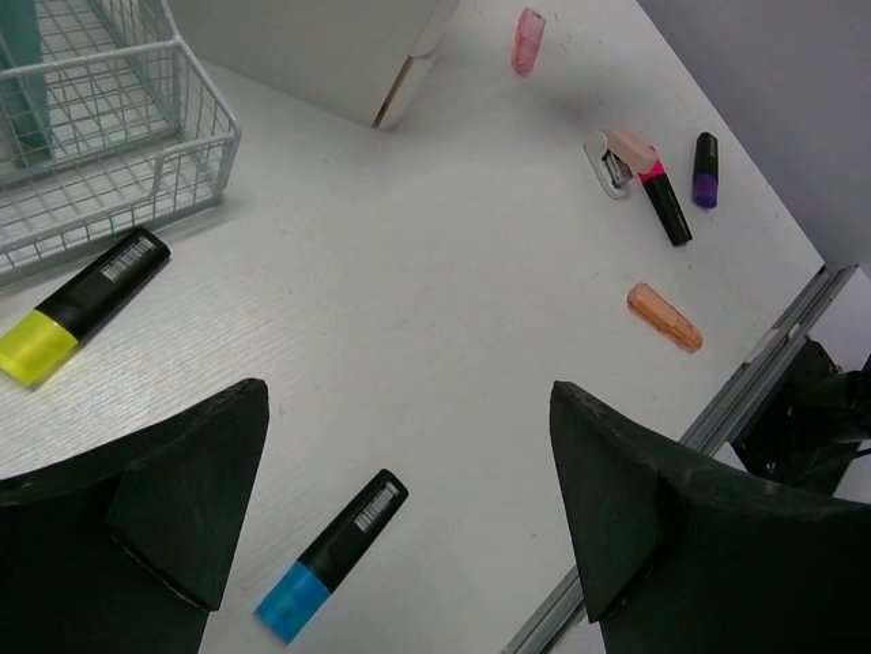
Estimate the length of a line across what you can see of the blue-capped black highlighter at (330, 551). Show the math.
Physical size: about 2.6 cm
Endpoints: (316, 539), (351, 569)
Size in pixels = sqrt((351 - 316)^2 + (569 - 539)^2) = 46 px
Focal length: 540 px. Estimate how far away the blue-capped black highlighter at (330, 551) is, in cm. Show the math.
Depth = focal length * physical size / size in pixels = 540 * 2.6 / 46 = 30.5 cm
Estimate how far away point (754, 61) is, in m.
0.643
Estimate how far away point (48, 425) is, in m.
0.274
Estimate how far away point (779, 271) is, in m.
0.603
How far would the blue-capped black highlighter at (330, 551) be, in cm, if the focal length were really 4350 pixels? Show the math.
Depth = focal length * physical size / size in pixels = 4350 * 2.6 / 46 = 245.9 cm
